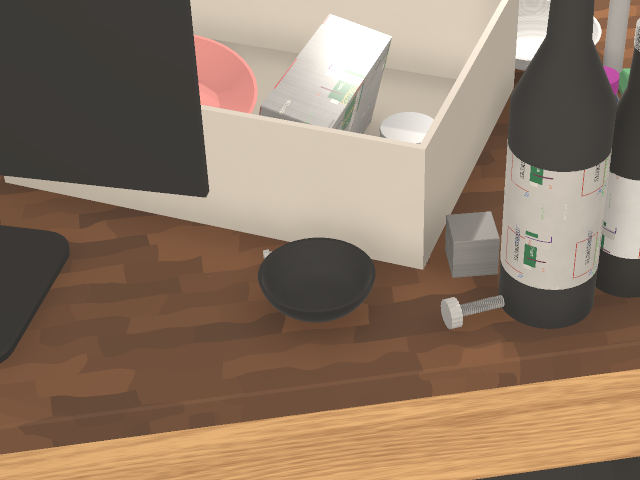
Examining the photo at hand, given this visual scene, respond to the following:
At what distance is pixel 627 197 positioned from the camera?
3.408 ft

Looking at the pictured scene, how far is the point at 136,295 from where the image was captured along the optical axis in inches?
44.05

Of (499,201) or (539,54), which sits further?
(499,201)

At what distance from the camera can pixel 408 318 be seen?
3.562 ft

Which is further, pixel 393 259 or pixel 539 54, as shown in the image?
pixel 393 259

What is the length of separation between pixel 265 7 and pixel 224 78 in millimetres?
139

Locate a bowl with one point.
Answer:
(316, 279)

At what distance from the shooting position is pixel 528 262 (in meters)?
1.04

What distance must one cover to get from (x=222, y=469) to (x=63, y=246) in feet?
2.77

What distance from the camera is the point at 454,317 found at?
105.9 centimetres

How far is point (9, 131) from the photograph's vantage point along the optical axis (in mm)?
1004

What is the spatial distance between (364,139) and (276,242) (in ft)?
0.47

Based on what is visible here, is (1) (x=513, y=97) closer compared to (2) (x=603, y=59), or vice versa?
(1) (x=513, y=97)

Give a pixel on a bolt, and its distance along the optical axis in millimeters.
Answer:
(458, 310), 1060 millimeters

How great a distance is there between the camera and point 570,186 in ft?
3.24

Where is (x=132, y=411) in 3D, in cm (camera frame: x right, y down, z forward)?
(-13.9, 12.7, 101.6)

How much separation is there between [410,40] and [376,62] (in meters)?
0.15

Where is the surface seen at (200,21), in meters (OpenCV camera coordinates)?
(-0.125, -0.229, 1.435)

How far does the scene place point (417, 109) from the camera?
132.2cm
